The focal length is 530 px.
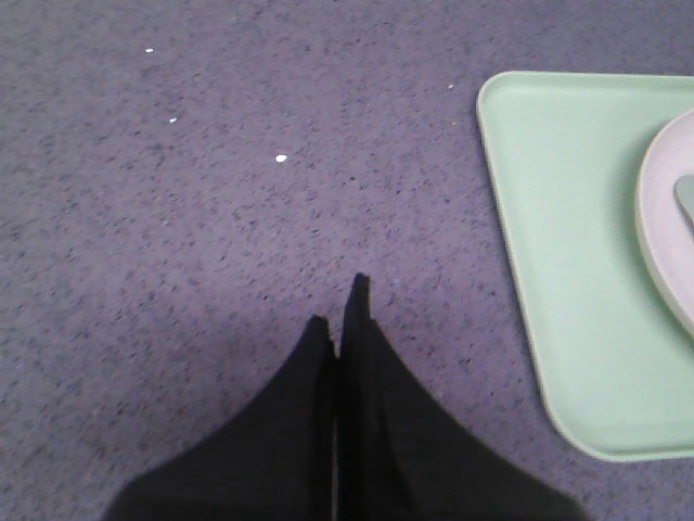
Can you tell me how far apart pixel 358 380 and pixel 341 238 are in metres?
0.237

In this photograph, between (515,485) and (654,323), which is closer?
(515,485)

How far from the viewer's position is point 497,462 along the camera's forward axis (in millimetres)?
68

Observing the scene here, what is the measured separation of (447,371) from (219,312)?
5.28 inches

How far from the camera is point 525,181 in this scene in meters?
0.364

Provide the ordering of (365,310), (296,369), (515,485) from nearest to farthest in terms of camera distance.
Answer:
(515,485), (296,369), (365,310)

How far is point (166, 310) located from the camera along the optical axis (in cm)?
30.0

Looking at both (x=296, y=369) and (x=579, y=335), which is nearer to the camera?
(x=296, y=369)

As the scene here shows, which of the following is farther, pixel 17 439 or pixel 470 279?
pixel 470 279

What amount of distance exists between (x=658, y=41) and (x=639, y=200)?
0.662ft

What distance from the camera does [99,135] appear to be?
0.346 meters

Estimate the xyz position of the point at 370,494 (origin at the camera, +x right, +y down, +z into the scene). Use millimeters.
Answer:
(3, 32, 67)

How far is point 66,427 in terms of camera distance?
0.269 meters

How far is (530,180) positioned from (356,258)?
13.6 centimetres

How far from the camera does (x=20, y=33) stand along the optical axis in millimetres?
373

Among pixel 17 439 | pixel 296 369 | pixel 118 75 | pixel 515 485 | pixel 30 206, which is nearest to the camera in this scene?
pixel 515 485

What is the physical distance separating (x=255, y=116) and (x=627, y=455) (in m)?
0.302

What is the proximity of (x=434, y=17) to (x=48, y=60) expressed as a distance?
0.940ft

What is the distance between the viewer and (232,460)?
6.6cm

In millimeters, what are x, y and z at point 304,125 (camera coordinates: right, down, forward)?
(-30, -77, 369)

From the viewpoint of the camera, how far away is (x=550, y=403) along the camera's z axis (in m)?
0.290

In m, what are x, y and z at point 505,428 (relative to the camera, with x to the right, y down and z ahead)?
(0.087, 0.105, 0.293)

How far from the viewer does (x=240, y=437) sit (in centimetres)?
7.2
